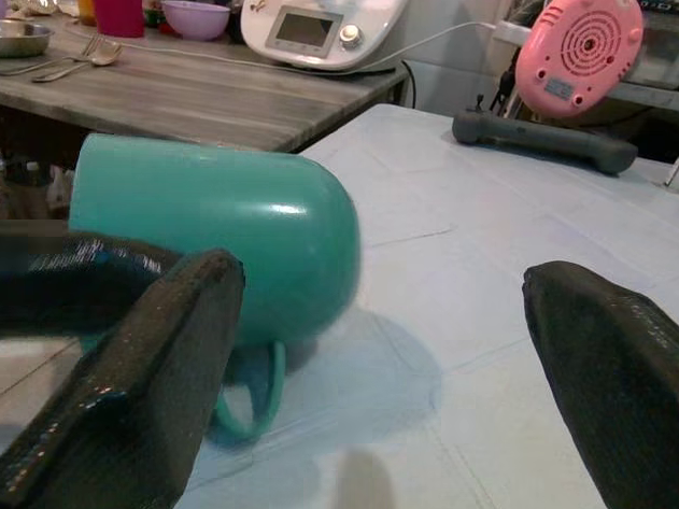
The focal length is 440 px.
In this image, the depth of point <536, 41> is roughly 52 centimeters.
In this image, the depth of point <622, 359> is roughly 7 centimeters.
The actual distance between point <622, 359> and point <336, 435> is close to 12 centimeters.
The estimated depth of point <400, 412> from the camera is 18 centimeters.
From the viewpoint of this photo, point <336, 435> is 17 centimeters away.
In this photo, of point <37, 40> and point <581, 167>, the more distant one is point <37, 40>.
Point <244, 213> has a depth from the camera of 14 centimeters.
